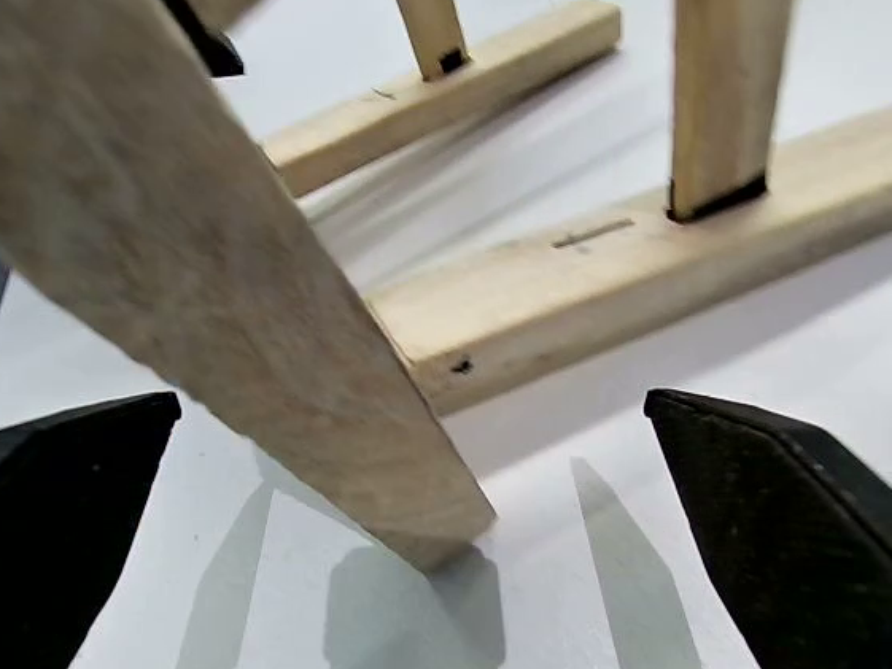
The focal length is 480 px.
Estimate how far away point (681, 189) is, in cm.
13.5
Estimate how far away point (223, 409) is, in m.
0.072
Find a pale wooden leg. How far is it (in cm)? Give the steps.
Location: (426, 5)
Edge pixels: (407, 28), (455, 12)
Size in pixels = √((455 − 407)² + (28 − 12)²) = 51 px
Real size ≈ 2.3 cm
Depth = focal length × real size / size in pixels = 480 × 2.3 / 51 = 21.6 cm
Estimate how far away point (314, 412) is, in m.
0.076
